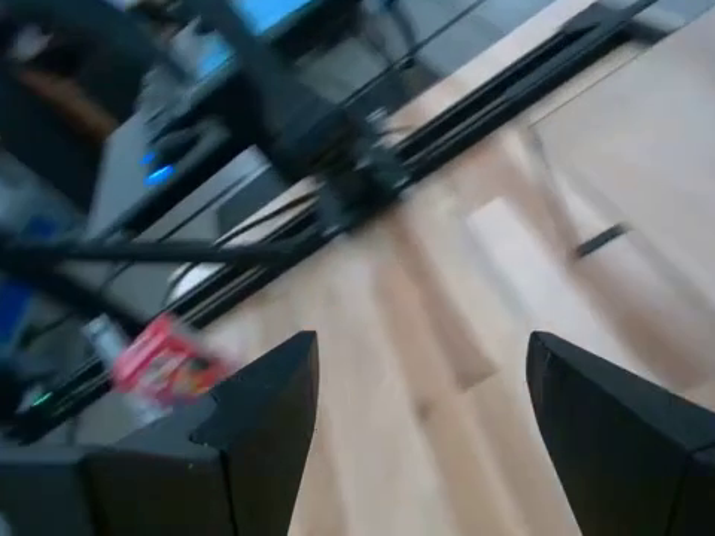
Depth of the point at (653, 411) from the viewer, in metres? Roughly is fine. 0.07
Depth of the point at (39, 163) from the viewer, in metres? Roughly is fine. 3.14
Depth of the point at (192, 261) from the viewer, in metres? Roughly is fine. 0.61
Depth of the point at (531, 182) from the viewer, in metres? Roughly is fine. 0.50
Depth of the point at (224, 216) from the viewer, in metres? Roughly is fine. 2.93
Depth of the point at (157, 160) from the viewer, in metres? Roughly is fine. 0.96
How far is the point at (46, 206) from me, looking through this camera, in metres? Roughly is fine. 3.05
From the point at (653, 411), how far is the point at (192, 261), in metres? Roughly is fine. 0.60
